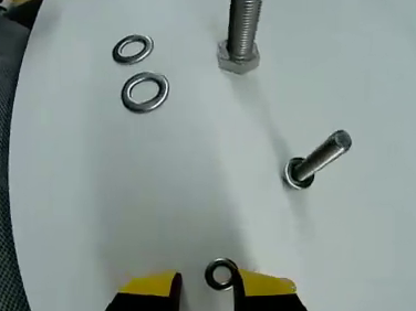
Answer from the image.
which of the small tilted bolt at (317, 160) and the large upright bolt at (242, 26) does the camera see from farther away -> large upright bolt
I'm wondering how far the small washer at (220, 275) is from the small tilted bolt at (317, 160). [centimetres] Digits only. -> 8.2
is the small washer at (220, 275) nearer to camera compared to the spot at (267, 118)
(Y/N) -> Y.
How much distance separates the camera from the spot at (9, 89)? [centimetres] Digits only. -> 18.7
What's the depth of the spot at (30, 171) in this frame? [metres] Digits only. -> 0.143
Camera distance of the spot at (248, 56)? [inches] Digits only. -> 6.3
